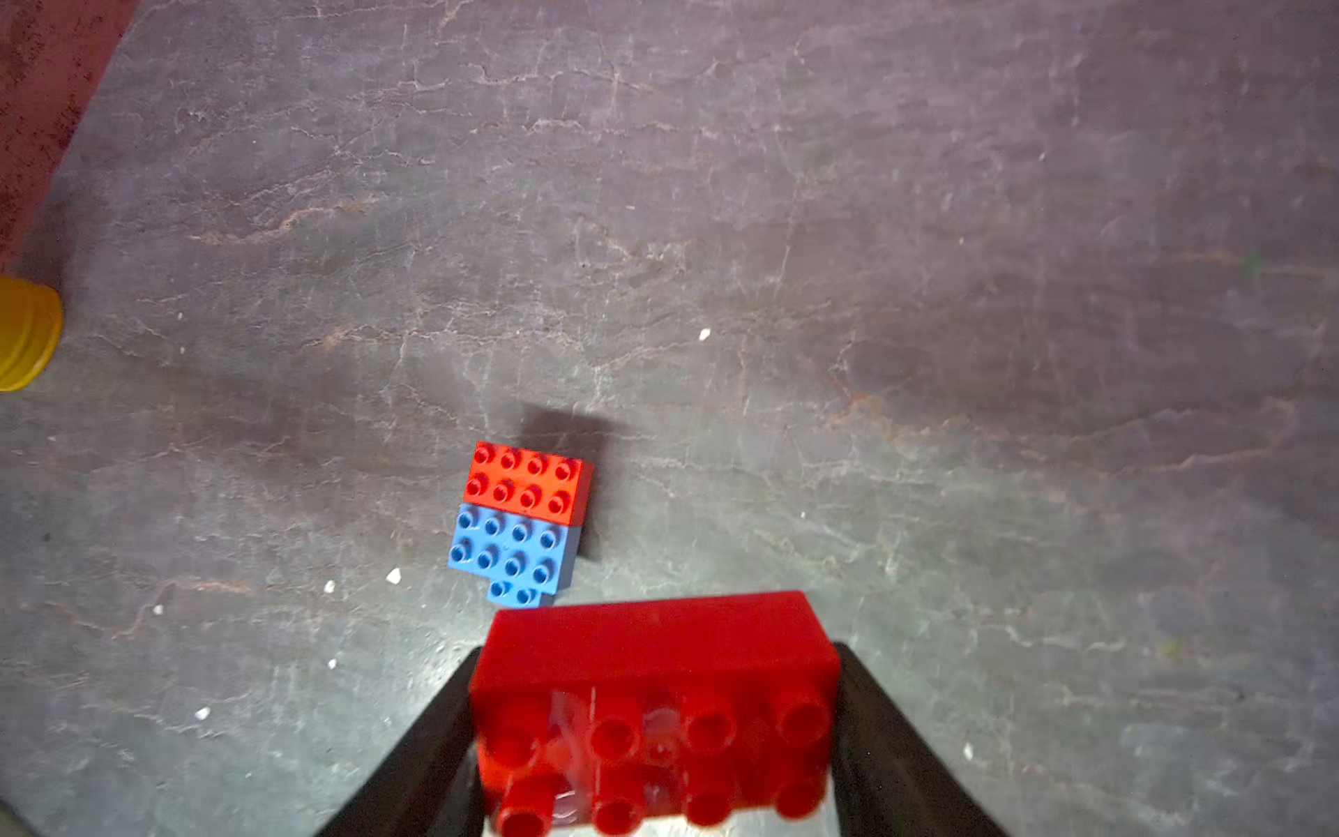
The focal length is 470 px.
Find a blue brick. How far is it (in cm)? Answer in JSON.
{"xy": [518, 550], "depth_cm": 24.2}
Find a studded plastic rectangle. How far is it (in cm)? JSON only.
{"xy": [518, 480], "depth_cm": 25.0}
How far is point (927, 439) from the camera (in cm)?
24.6
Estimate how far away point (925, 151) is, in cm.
27.4
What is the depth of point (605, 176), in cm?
31.8
